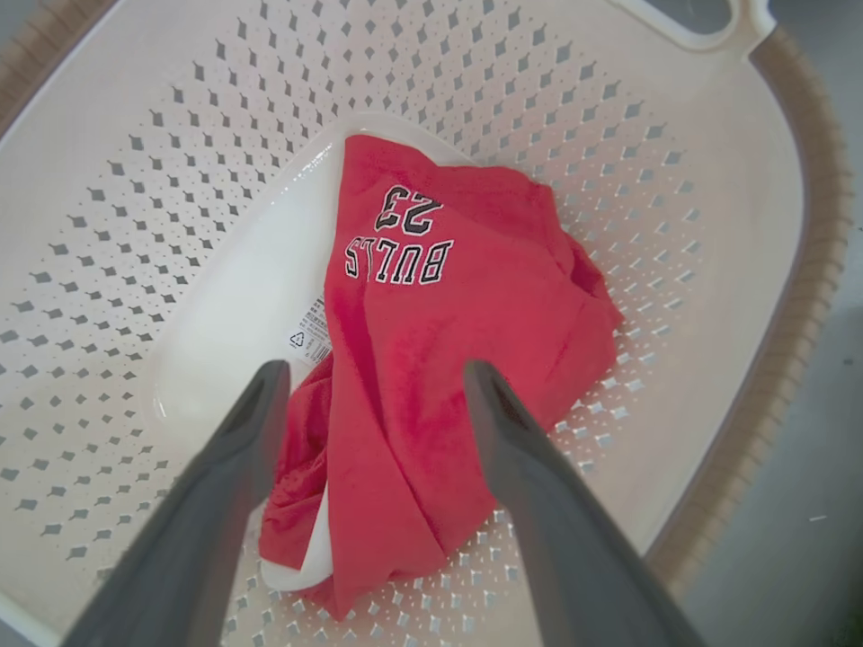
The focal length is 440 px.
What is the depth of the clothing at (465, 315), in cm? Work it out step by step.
Real size ≈ 21.4 cm
Opposite edges: (408, 577), (498, 168)
Size in pixels = √((498 − 408)² + (577 − 168)²) = 419 px
Depth = focal length × real size ÷ size in pixels = 440 × 21.4 ÷ 419 = 22.5 cm
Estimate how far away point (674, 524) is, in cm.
13.0
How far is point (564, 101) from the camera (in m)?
0.190
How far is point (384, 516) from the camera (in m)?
0.194
